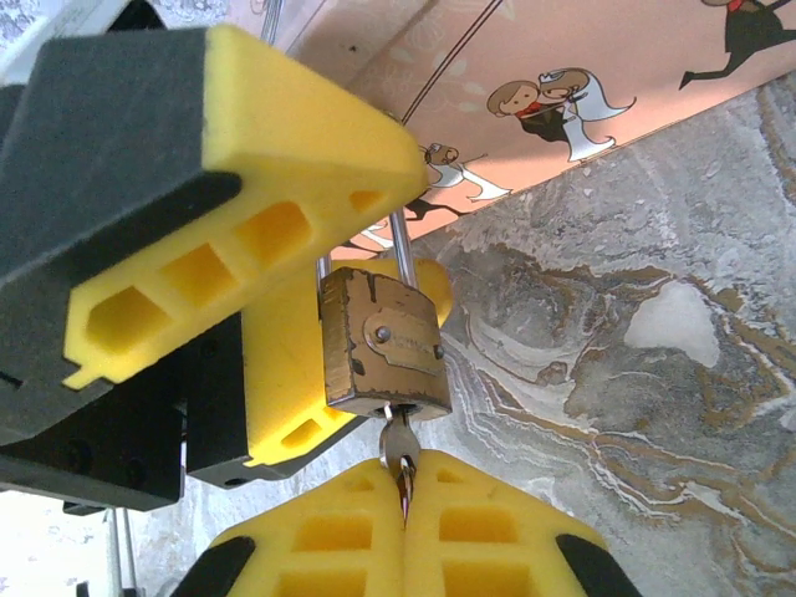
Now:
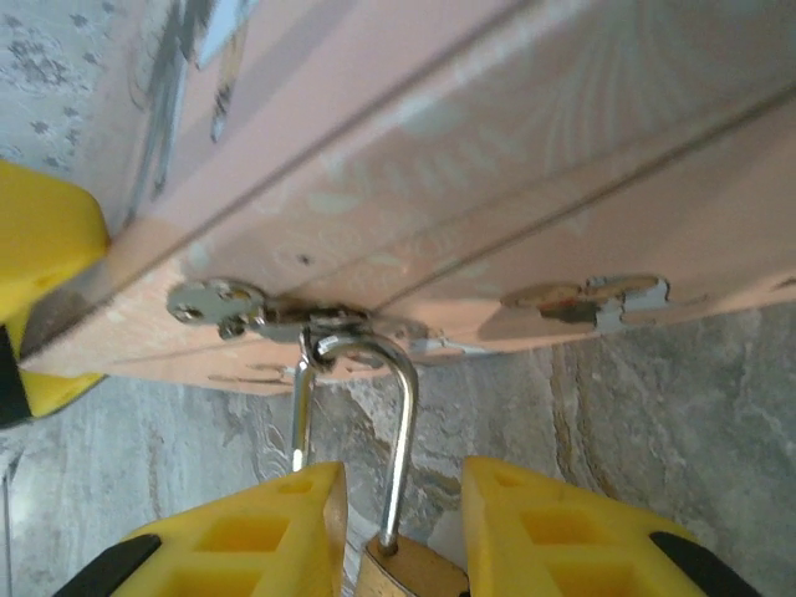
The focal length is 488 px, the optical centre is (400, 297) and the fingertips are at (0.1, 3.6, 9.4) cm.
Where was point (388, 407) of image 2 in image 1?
[553, 237]
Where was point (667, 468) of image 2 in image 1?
out of view
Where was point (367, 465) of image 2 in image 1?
[535, 299]
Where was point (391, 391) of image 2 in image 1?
[555, 220]
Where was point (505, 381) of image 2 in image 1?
[699, 154]
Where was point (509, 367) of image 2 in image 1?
[702, 140]
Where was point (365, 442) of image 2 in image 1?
[528, 280]
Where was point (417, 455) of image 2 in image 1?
[597, 265]
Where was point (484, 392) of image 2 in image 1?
[673, 175]
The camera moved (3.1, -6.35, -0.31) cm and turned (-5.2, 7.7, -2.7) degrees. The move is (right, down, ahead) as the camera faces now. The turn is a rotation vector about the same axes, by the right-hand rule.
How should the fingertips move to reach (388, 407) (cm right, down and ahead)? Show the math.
Match in image 1: (553, 237)
Lens distortion: small
Without the rotation = (553, 237) rotated by (5.2, -7.7, 2.7) degrees = (489, 200)
Shift in y = 200 - 407 = -207 px
Pixels from centre = 200 - 297 = -97 px
Depth = (focal length * move down - pixels from centre * move ahead) / shift = (488 * (-6.35) - (-97) * (-0.31)) / (-207) = (-3098.8 - 30.07) / (-207) = -3128.87 / (-207) = 15.1 cm
Right of the camera = (x - centre x) * depth / focal length = (388 - 400) * 15.1 / 488 = -0.4 cm
Down from the camera = (y - centre y) * depth / focal length = (407 - 297) * 15.1 / 488 = 3.4 cm
Offset = (right, down, depth) - fingertips = (-0.4, 3.4, 15.1) - (0.1, 3.6, 9.4) = (-0.5, -0.2, 5.7) cm
Between the fingers? no
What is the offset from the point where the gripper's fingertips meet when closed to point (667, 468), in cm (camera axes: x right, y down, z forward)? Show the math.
Match in image 1: out of view, so can't triangulate
Depth by eye: about 9.4 cm
Right of the camera = (x - centre x) * depth / focal length = (667 - 400) * 9.4 / 488 = 5.1 cm
Down from the camera = (y - centre y) * depth / focal length = (468 - 297) * 9.4 / 488 = 3.3 cm
Offset = (right, down, depth) - fingertips = (5.1, 3.3, 9.4) - (0.1, 3.6, 9.4) = (5.0, -0.3, 0.0) cm
Between the fingers? no
